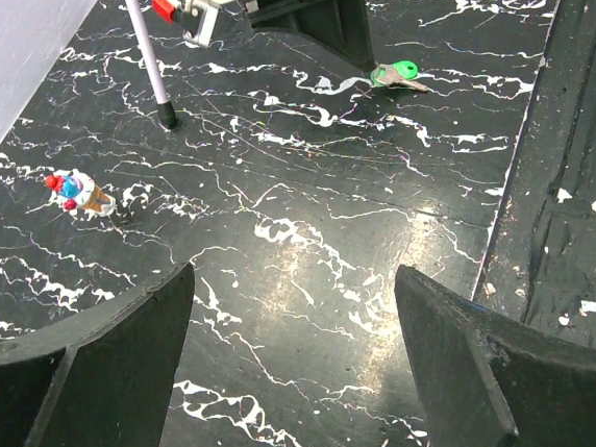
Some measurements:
If you stretched a string from the spot at pixel (178,275) straight to the spot at pixel (226,96), how long would it be in meters?
approximately 0.396 m
Work out whether the spot at pixel (178,275) or the spot at pixel (460,145) is the more distant one.
the spot at pixel (460,145)
Depth-wise, the spot at pixel (243,113) or the spot at pixel (491,352): which comes first?
the spot at pixel (491,352)
